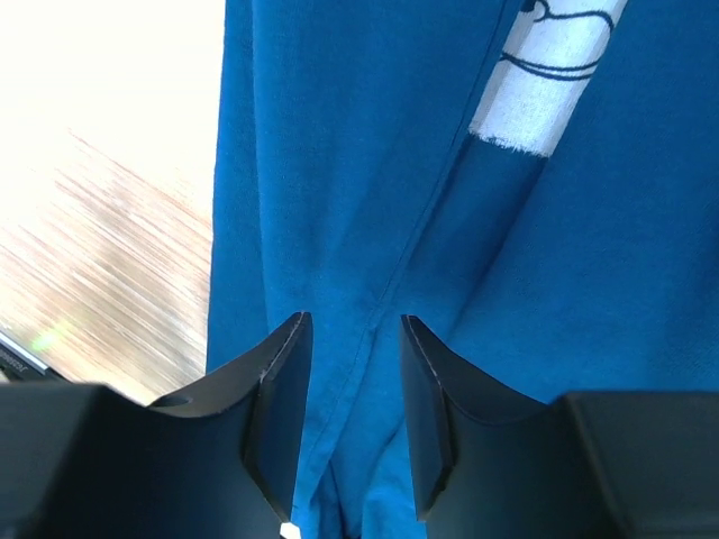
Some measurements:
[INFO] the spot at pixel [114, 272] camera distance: 0.232 m
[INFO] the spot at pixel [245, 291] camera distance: 0.190 m
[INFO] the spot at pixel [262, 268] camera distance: 0.179 m
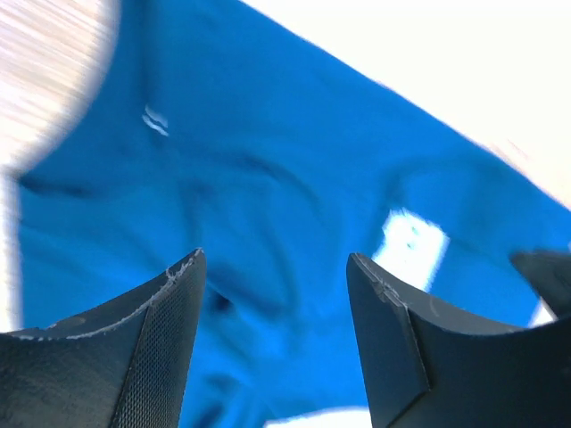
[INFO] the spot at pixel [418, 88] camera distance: 0.313 m
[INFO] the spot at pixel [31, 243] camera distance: 0.209 m
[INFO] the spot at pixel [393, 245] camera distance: 0.342 m
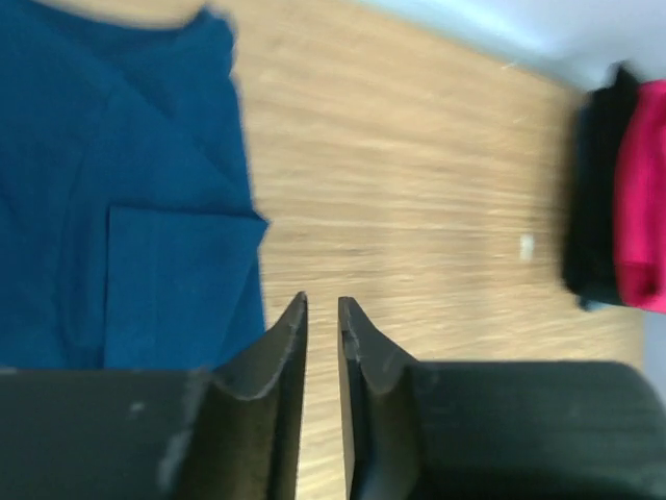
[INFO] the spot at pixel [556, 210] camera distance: 0.469 m
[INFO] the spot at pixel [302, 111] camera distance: 0.289 m
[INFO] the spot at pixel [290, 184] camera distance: 0.285 m
